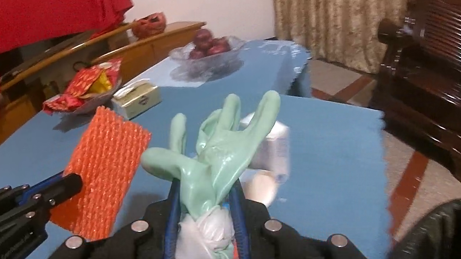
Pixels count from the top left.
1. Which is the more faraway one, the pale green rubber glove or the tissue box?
The tissue box
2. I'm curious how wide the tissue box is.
116 mm
